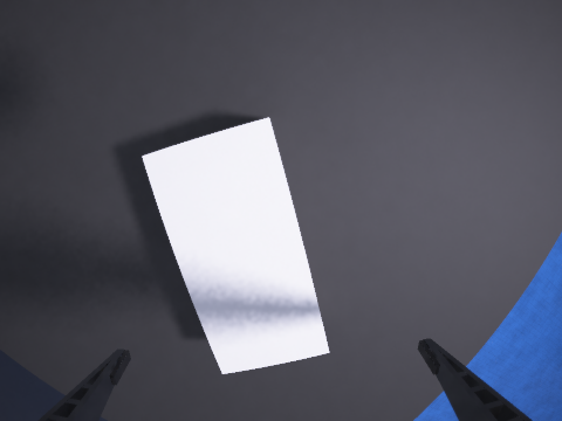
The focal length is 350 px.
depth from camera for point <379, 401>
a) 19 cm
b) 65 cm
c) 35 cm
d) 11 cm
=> a
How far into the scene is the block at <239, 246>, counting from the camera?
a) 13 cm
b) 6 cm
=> a
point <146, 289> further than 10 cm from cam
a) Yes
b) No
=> a
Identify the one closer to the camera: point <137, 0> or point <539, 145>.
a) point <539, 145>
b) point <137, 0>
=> b
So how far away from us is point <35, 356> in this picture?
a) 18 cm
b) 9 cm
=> a
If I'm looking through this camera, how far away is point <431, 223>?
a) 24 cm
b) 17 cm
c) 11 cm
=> b
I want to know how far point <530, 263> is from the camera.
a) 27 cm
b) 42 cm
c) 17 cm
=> c
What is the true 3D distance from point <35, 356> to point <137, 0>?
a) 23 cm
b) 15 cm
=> a
